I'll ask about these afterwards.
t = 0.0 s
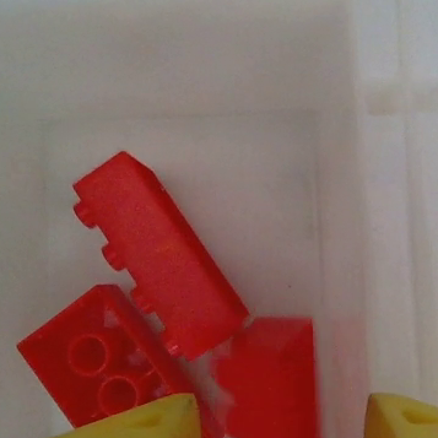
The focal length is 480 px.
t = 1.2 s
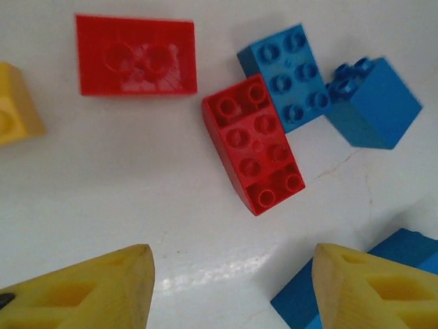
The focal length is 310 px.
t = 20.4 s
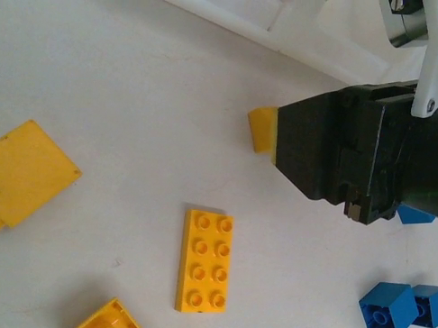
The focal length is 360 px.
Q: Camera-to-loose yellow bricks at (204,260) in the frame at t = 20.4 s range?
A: ~225 millimeters
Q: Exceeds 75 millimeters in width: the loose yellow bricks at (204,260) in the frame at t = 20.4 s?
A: No
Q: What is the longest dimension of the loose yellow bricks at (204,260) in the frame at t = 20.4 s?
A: ~63 millimeters
